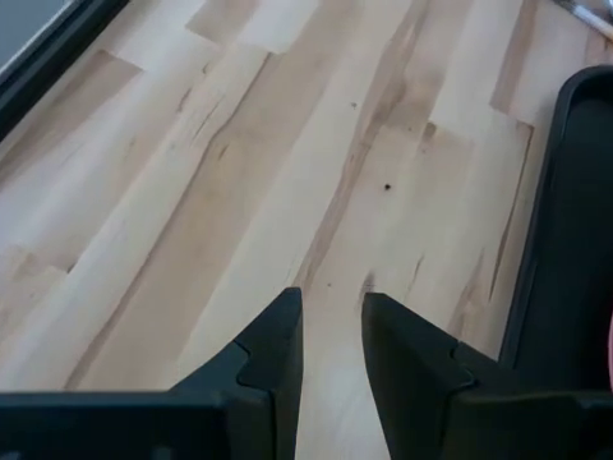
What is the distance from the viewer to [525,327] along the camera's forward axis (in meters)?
0.29

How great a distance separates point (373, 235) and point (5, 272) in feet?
0.81

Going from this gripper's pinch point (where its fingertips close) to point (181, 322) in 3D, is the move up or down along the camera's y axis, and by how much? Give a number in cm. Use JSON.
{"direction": "down", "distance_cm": 3.9}

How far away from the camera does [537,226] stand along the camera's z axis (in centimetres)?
32.0

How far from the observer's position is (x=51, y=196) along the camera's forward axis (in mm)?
281

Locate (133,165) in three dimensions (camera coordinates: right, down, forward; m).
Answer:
(-0.126, -0.047, 0.299)

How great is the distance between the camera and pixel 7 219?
0.887 feet

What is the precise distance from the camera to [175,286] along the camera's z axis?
0.27 m

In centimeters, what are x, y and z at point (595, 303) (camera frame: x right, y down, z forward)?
(21.3, 5.4, 30.6)

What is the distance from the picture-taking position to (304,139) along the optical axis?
1.076ft

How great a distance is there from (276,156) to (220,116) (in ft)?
0.18

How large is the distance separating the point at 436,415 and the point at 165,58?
1.150ft

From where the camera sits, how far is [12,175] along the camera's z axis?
0.925 ft

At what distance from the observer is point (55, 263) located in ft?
0.86

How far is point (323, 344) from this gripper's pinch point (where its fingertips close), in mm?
169

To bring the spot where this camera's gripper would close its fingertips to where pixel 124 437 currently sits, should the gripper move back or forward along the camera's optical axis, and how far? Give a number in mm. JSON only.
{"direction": "back", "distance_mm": 74}

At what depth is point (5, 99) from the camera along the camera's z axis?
287mm

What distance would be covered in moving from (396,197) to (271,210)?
97 millimetres

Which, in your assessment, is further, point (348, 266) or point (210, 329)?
point (348, 266)

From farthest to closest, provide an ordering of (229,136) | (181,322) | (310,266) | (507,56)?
1. (507,56)
2. (229,136)
3. (310,266)
4. (181,322)

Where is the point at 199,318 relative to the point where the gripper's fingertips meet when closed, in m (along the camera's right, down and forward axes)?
(-0.076, 0.037, 0.155)

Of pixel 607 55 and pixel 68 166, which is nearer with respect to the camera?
pixel 68 166

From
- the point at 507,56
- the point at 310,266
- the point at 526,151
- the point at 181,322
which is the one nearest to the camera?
the point at 181,322

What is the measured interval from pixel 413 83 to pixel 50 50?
0.30m

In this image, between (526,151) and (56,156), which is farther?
(526,151)

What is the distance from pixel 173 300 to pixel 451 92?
0.955ft

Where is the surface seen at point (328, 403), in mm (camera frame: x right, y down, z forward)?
(14, 108, 257)
